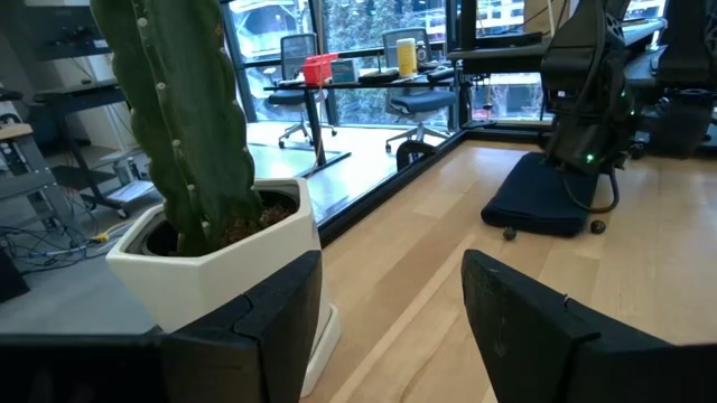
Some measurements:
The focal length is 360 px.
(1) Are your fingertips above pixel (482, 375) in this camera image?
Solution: Yes.
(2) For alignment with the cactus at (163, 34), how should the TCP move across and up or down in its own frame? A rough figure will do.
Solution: Go 12 cm to the left and 8 cm up.
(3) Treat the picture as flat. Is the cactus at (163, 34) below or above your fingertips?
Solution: The cactus at (163, 34) appears above the fingertips in the picture.
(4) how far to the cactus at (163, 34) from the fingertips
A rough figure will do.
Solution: 18 cm in a straight line.
